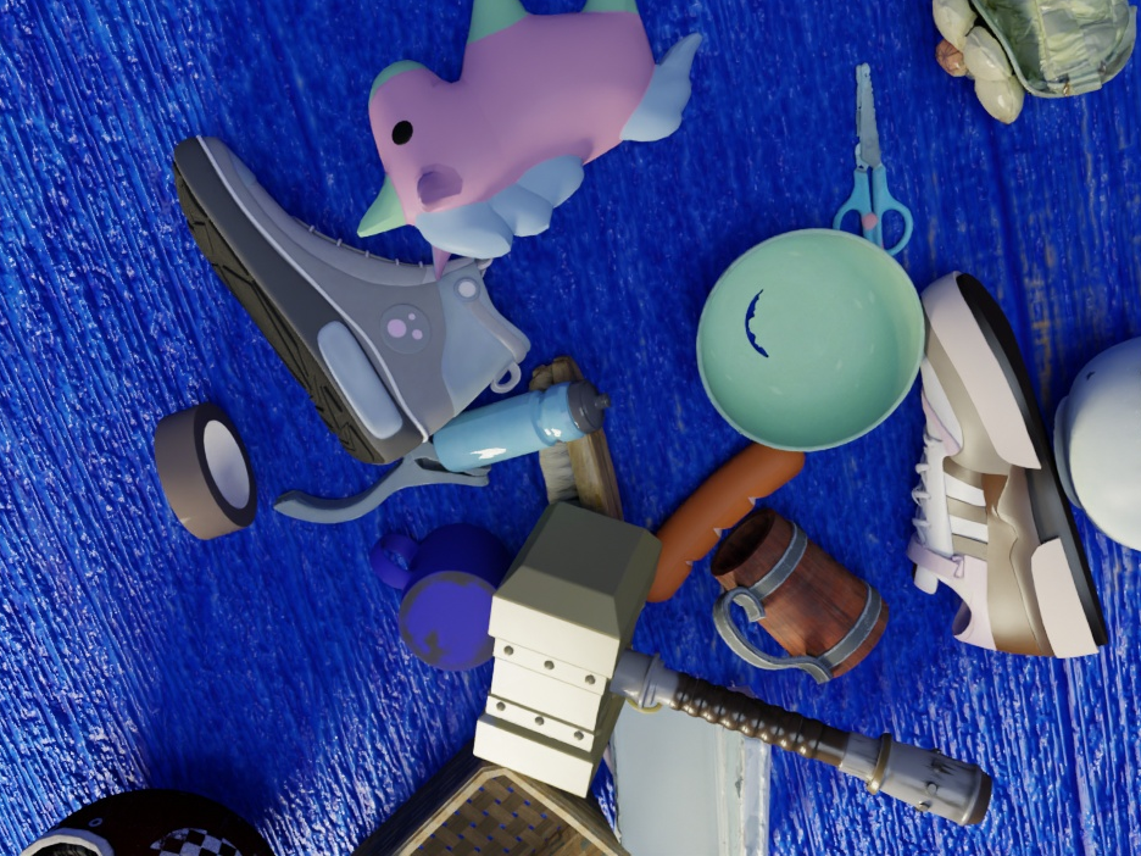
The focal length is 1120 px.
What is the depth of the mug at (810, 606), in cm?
81.5
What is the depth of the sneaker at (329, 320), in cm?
75.9
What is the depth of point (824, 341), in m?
0.728
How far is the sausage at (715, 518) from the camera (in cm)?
82.9
